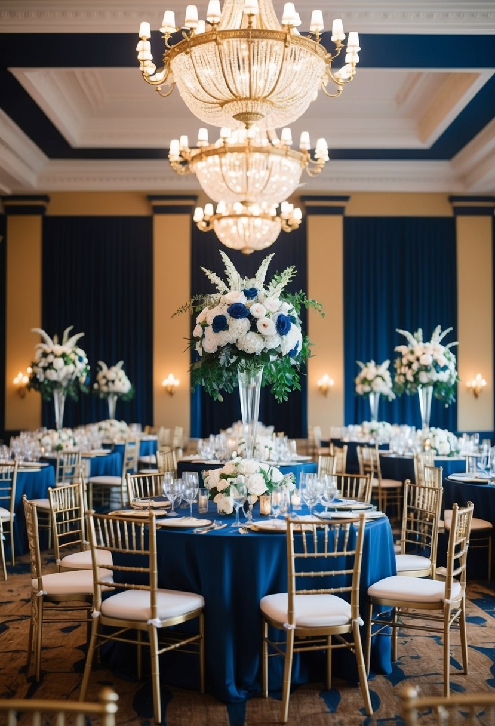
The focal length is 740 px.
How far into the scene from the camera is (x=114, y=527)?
5.70m

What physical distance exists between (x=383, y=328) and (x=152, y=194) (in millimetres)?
5168

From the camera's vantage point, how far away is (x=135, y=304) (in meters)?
14.4

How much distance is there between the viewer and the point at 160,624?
379cm

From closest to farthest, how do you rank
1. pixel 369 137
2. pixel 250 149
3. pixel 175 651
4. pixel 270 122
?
pixel 175 651, pixel 270 122, pixel 250 149, pixel 369 137

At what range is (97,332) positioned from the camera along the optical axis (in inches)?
568

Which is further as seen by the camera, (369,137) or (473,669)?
(369,137)

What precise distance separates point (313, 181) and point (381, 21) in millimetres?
5957

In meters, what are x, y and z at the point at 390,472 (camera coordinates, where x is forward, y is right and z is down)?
(9.50, 1.84, 1.41)

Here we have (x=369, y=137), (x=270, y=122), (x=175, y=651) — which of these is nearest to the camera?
(x=175, y=651)

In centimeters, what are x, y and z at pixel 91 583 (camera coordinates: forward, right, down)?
(430, -91, 128)

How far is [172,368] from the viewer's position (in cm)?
1409

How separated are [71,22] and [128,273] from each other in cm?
662

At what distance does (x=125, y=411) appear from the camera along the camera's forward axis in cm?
1427

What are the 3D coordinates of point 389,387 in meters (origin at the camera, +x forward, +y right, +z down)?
(12.33, 2.37, 0.41)

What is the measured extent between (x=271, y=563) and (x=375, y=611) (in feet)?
2.84

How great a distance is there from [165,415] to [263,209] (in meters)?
5.93

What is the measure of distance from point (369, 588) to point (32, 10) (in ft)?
23.2

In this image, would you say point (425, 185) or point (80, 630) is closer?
point (80, 630)

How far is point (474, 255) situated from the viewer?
14.3 meters

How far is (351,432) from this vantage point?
11703 mm

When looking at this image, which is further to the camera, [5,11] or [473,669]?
[5,11]

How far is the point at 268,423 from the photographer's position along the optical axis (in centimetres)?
1432
